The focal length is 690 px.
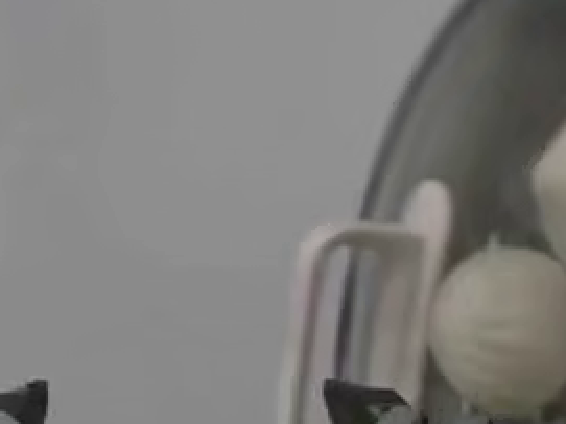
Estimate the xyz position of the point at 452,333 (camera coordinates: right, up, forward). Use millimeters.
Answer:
(74, -55, 328)

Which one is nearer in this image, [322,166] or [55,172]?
[55,172]

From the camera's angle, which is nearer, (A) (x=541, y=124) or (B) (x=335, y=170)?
(A) (x=541, y=124)

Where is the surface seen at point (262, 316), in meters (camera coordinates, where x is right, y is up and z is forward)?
(-0.019, -0.085, 0.567)

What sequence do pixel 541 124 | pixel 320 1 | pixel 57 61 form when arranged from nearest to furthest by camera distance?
1. pixel 541 124
2. pixel 57 61
3. pixel 320 1

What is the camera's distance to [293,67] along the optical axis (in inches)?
21.79

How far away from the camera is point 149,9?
524 millimetres

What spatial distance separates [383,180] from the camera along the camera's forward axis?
366 mm

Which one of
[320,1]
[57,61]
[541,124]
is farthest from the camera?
[320,1]

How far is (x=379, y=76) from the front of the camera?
568 millimetres

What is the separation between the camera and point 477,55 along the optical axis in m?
0.316

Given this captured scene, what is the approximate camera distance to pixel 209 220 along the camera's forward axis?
54.9 cm

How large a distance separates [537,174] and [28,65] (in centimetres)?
38.6

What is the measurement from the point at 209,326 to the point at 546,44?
0.341 metres

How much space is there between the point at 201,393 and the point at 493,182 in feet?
1.029

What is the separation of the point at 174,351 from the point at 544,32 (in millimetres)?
366

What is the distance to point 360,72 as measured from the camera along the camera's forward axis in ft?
1.852

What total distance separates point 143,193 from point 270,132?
4.39 inches

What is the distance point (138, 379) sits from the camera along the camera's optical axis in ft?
1.799

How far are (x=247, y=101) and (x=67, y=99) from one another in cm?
14.1

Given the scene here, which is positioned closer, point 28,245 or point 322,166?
point 28,245

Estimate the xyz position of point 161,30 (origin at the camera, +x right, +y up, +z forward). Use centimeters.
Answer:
(-9.5, 14.1, 52.7)

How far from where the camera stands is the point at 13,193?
513 millimetres
